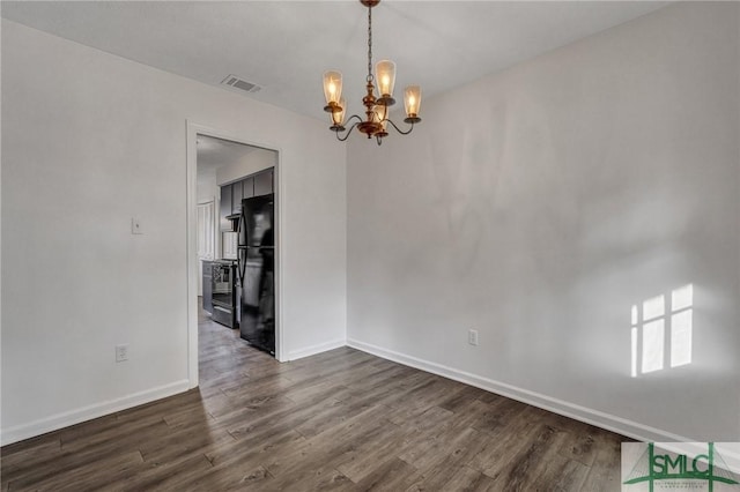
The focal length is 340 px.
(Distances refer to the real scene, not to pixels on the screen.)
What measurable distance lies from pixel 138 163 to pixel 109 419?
190 centimetres

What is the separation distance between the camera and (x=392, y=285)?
3.66m

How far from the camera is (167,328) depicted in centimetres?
281

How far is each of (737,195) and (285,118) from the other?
11.6ft

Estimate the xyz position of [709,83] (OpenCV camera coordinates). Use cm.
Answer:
(192, -92, 192)

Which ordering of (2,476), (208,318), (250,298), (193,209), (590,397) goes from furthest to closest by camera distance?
1. (208,318)
2. (250,298)
3. (193,209)
4. (590,397)
5. (2,476)

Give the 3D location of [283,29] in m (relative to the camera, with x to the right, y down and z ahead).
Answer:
(-0.58, -1.45, 2.27)

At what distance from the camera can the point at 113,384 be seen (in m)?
2.54

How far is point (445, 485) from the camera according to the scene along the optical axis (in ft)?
5.77

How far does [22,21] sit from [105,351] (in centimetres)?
226

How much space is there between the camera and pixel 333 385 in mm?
3008

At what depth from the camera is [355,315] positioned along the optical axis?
4078mm

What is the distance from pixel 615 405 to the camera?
7.36 feet

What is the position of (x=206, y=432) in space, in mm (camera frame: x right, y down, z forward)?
(-1085, 1238, 2246)

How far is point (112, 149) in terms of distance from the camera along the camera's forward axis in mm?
2531

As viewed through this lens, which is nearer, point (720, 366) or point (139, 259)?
point (720, 366)

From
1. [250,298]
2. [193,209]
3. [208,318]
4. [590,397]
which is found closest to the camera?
[590,397]

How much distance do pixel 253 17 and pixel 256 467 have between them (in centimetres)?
271

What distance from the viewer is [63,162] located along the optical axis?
91.7 inches

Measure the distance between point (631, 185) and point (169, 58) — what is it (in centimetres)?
341

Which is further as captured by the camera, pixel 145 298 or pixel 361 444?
pixel 145 298

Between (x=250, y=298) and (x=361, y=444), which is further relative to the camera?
(x=250, y=298)

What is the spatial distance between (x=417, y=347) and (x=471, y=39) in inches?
106
